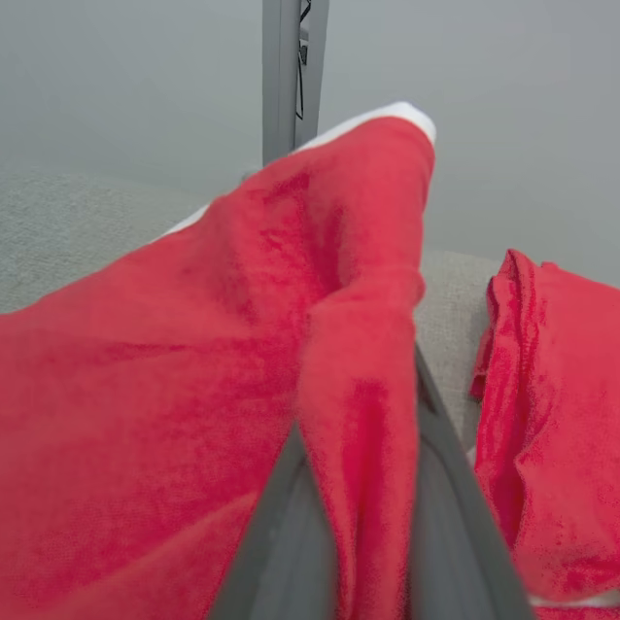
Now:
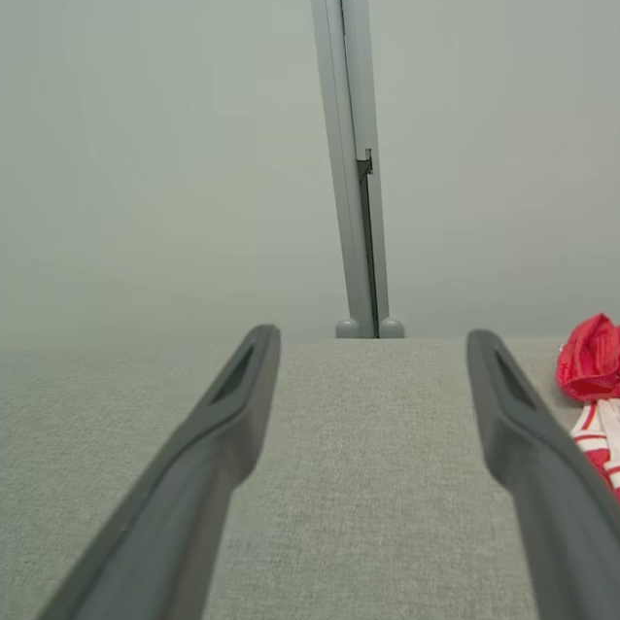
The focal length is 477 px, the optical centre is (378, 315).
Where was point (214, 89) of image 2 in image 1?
out of view
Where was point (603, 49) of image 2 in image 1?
out of view
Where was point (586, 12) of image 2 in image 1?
out of view
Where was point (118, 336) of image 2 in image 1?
out of view
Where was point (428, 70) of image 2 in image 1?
out of view
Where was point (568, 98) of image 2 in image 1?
out of view
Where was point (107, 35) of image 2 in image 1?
out of view
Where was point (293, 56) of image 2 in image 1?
out of view
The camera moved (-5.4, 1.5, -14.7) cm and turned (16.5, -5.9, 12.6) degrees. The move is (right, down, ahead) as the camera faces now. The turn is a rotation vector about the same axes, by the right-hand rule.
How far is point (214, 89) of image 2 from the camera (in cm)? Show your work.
Match in image 1: out of view, so can't triangulate
Depth by eye ≈ 63.8 cm
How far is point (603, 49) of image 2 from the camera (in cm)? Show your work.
Match in image 1: out of view, so can't triangulate
Depth by eye ≈ 56.3 cm
